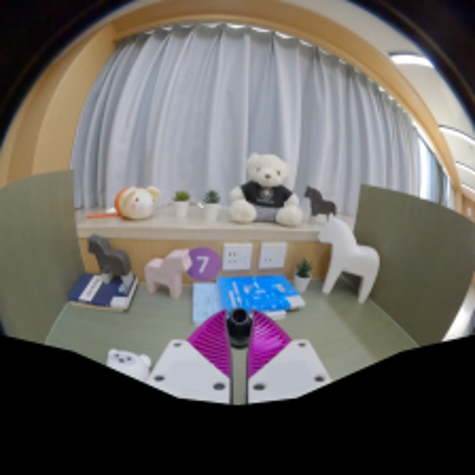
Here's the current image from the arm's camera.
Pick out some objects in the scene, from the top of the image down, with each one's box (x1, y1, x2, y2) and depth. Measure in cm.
- round plush toy: [229, 155, 303, 227]; 61.1 cm
- dark gray horse figurine: [303, 187, 337, 221]; 65.5 cm
- round plush toy: [87, 187, 161, 221]; 51.1 cm
- green potted plant: [204, 191, 221, 221]; 59.7 cm
- green potted plant: [174, 191, 189, 218]; 61.9 cm
- white horse figurine: [318, 214, 380, 303]; 47.6 cm
- dark gray horse figurine: [89, 235, 134, 288]; 43.6 cm
- white wall socket: [259, 242, 286, 269]; 59.1 cm
- white wall socket: [223, 244, 252, 269]; 56.7 cm
- purple number sign: [187, 248, 223, 280]; 56.1 cm
- pink horse figurine: [144, 250, 191, 299]; 47.0 cm
- green potted plant: [295, 257, 312, 293]; 57.8 cm
- blue book: [68, 274, 138, 312]; 40.2 cm
- blue book: [216, 276, 305, 312]; 52.5 cm
- white bear figurine: [106, 348, 151, 382]; 21.4 cm

